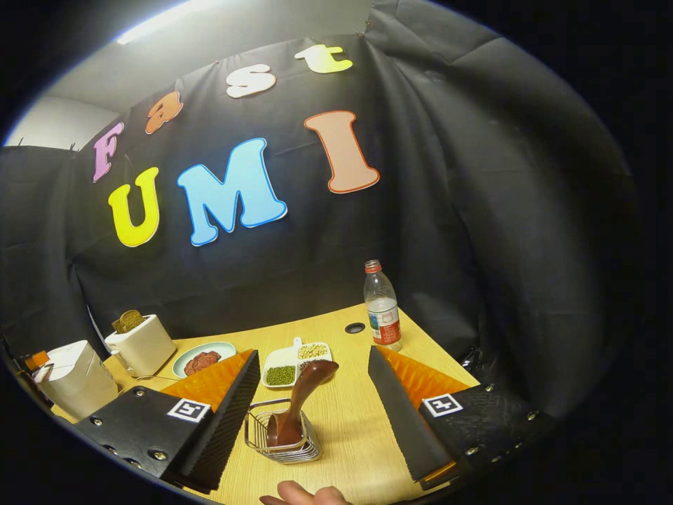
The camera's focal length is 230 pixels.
Say which is more distant from the camera: pixel x=430, y=277 or pixel x=277, y=379.
pixel x=430, y=277
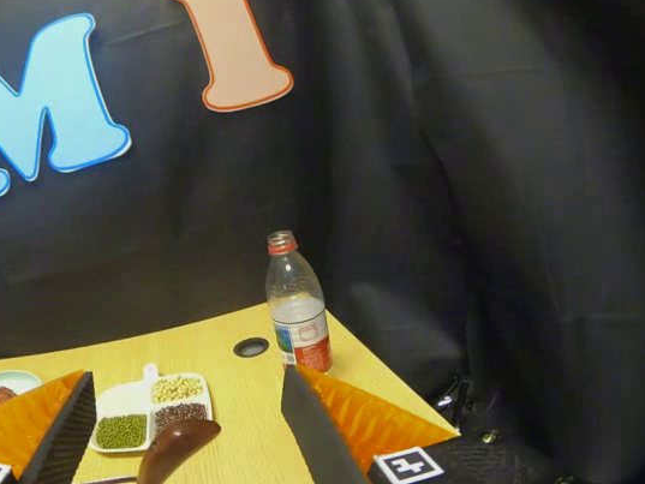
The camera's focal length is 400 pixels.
Say which is more distant from the camera: pixel x=304, y=177 or pixel x=424, y=55.
pixel x=304, y=177
